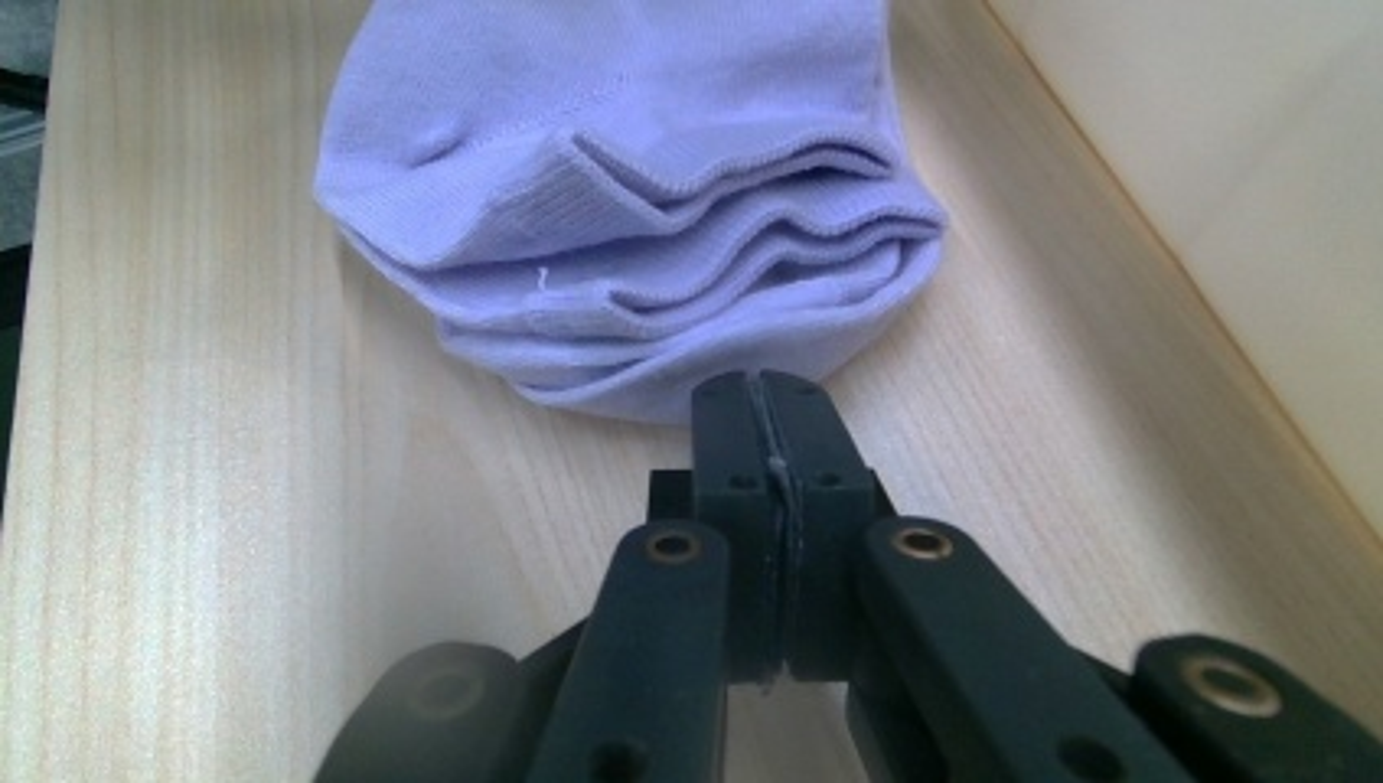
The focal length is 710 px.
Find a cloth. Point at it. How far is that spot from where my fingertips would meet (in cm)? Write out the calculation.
Where the fingertips would meet: pixel (745, 445), depth ~ 11.2 cm
Cloth: pixel (611, 171), depth ~ 9.7 cm
Forward = object depth - fingertip depth = 9.7 - 11.2 = -1.5 cm
Right of the fingertips ~ -2.0 cm
Down from the fingertips ~ -3.9 cm
Straight-line distance = sqrt(forward**2 + right**2 + down**2) = sqrt((-1.5)**2 + (-2.0)**2 + (-3.9)**2) = 4.6 cm
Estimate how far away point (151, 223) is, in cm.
14.3
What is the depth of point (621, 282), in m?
0.106
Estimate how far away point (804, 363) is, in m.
0.101
